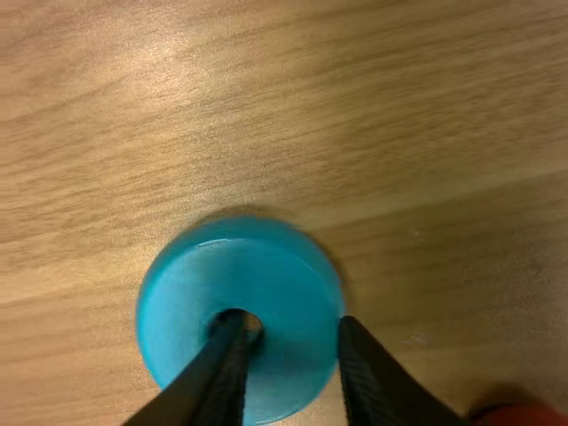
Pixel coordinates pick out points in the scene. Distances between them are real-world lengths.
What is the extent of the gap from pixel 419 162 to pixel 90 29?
0.105 m

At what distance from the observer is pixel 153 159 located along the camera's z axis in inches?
4.19

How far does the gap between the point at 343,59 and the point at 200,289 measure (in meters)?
0.076

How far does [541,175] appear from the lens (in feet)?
0.338

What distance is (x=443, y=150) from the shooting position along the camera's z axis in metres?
0.103

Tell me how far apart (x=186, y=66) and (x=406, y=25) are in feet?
0.211

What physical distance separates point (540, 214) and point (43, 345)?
0.553ft

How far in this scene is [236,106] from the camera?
10.3cm

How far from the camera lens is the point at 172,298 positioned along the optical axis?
94 mm

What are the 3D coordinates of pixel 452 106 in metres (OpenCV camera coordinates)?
(0.048, -0.031, 0.101)

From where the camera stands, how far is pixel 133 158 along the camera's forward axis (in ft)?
0.349

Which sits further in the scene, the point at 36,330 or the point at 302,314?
the point at 36,330

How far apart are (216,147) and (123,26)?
44 millimetres

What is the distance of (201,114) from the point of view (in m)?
0.104

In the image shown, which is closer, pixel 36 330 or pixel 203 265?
pixel 203 265

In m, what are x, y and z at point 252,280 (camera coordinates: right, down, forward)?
(-0.009, 0.018, 0.092)

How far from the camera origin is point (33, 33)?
101 millimetres

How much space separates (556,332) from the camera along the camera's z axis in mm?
111

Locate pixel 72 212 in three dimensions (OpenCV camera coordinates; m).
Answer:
(-0.069, 0.000, 0.110)
